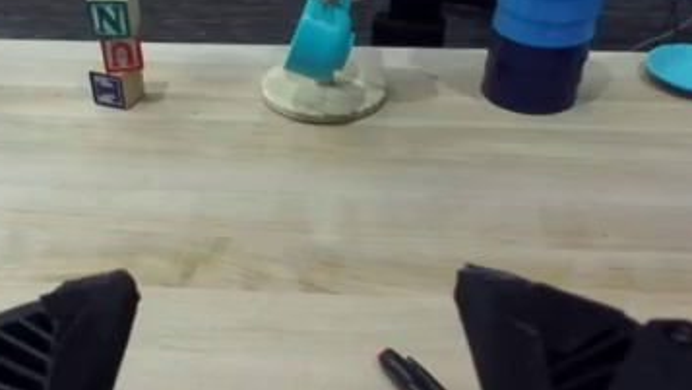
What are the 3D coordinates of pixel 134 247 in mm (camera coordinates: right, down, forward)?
(-129, 32, 422)

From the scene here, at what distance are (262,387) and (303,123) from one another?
0.815 feet

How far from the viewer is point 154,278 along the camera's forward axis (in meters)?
0.40

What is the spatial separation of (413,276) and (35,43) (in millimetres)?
431

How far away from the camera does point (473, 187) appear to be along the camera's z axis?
483 millimetres

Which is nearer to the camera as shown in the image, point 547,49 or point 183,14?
point 547,49

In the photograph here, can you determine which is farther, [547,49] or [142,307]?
[547,49]

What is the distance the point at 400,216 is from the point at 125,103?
0.24m

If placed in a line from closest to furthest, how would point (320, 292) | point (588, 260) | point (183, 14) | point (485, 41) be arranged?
1. point (320, 292)
2. point (588, 260)
3. point (485, 41)
4. point (183, 14)

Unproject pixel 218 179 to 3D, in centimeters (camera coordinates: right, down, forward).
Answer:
(-8.8, -1.1, 48.0)

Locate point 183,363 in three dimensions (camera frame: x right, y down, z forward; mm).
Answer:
(-83, 86, 353)

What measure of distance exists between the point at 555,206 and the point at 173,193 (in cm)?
25.0

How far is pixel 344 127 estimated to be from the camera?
1.767 feet

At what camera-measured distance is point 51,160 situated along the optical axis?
1.613 feet

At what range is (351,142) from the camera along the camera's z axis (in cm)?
52.1

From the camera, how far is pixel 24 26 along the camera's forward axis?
2760 millimetres

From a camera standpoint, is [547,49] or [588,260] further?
[547,49]

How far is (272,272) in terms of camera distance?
1.340 feet

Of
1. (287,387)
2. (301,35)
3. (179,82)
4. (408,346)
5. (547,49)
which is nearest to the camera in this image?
(287,387)

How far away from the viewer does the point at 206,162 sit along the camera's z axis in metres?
0.50

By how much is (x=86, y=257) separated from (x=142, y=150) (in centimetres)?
11.6

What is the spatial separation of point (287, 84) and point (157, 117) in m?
0.11

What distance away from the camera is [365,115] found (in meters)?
0.55
